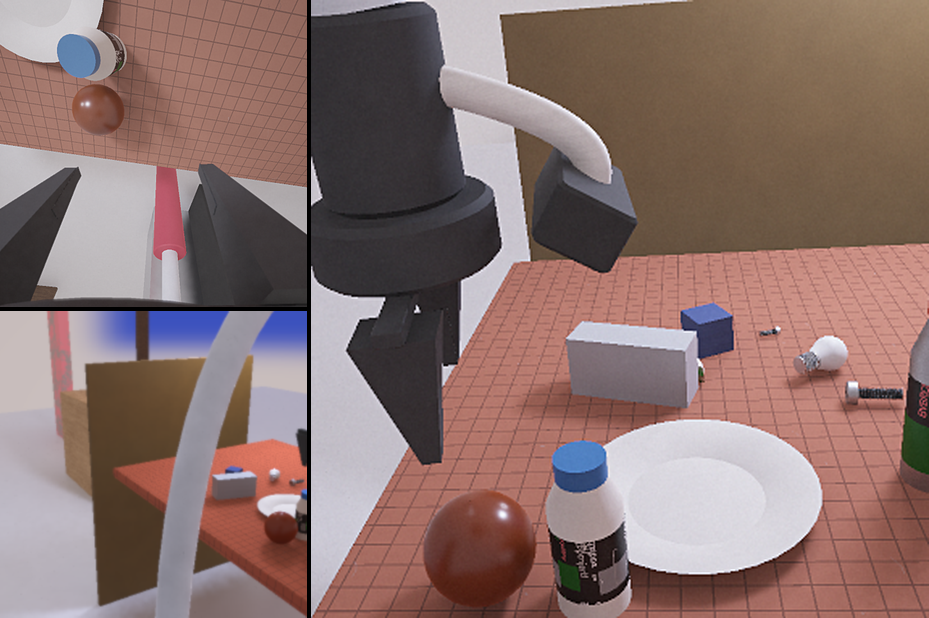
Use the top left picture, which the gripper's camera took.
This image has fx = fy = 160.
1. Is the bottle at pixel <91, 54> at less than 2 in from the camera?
No.
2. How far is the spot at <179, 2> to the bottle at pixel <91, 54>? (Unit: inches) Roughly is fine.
5 in.
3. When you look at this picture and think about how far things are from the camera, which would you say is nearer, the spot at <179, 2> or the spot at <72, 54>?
The spot at <72, 54>.
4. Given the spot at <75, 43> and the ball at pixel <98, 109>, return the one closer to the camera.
The spot at <75, 43>.
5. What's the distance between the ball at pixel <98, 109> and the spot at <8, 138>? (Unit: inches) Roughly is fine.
9 in.
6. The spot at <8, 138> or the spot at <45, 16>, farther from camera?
The spot at <8, 138>.
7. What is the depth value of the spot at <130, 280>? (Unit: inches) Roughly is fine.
81 in.
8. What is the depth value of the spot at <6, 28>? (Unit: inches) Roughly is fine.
8 in.
